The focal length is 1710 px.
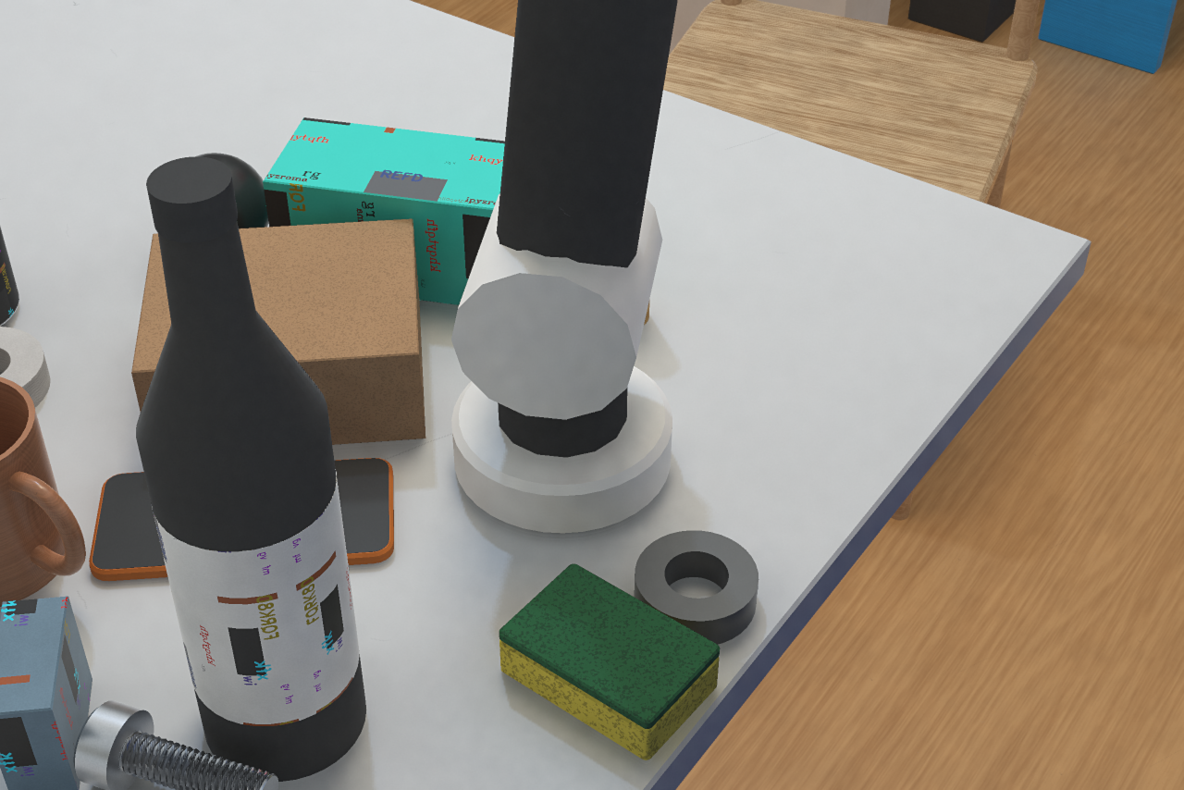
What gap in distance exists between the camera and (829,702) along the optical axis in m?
1.954

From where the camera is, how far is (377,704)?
811mm

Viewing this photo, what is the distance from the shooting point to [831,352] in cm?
101.1

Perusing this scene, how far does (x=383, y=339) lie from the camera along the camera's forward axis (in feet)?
3.021

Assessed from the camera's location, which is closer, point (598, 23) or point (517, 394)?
point (598, 23)

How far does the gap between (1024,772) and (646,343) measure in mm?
1068

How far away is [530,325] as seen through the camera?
0.817 metres

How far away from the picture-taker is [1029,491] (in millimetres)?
2217

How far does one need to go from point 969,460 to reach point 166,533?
1.711 meters

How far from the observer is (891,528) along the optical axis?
2.165 meters

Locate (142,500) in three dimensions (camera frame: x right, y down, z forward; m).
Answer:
(-0.237, 0.056, 0.903)

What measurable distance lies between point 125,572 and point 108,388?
15.7 centimetres

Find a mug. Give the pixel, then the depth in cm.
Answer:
(29,504), 83.6 cm

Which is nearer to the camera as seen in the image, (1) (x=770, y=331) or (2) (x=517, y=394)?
(2) (x=517, y=394)

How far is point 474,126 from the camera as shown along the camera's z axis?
3.938 feet

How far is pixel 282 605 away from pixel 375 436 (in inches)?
9.86

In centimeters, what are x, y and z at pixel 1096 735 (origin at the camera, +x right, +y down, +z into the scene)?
(56.6, 38.3, 191.9)

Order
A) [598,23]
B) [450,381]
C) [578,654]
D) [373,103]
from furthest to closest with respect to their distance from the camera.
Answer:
[373,103] → [450,381] → [578,654] → [598,23]
